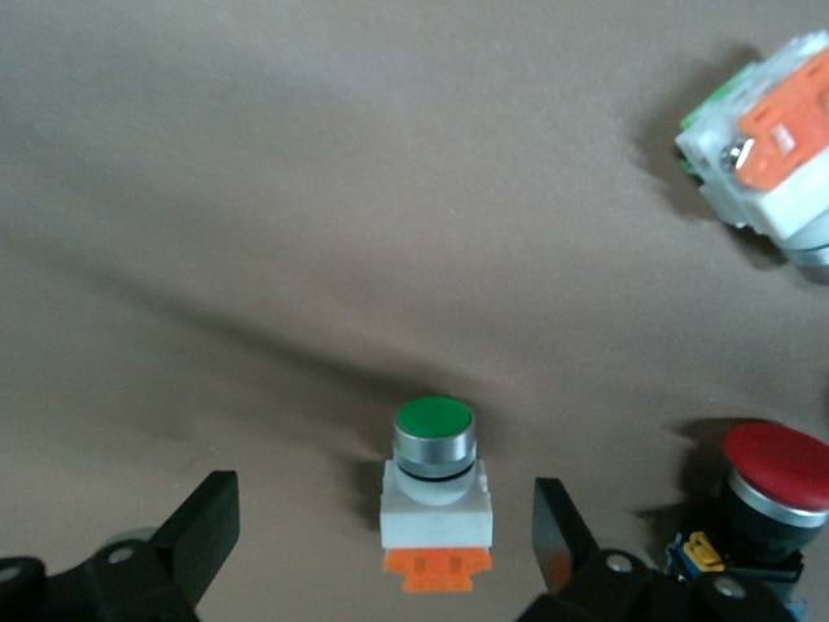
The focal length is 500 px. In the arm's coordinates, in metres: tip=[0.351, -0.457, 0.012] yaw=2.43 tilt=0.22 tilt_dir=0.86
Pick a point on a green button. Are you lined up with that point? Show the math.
Green button: pixel (435, 499)
Spot straight below the gripper: (387, 506)
Offset right in the image ≈ 0.015 m
Offset up in the image ≈ 0.007 m
Image right, in the arm's axes = (cos(yaw), sin(yaw)) = (cos(2.43), sin(2.43)) = (-0.757, 0.653)
Image up, in the arm's axes = (-sin(yaw), cos(yaw)) = (-0.653, -0.757)
Move = offset right × image right + offset up × image up = 0.015 × (-0.757, 0.653) + 0.007 × (-0.653, -0.757) = (-0.016, 0.004) m
Goal = tip + move = (0.351, -0.457) + (-0.016, 0.004) = (0.335, -0.453) m
Distance to move = √((-0.016)² + 0.004²) = 0.016 m
Lined up (within 0.02 m)? 0.016 < 0.02, so yes
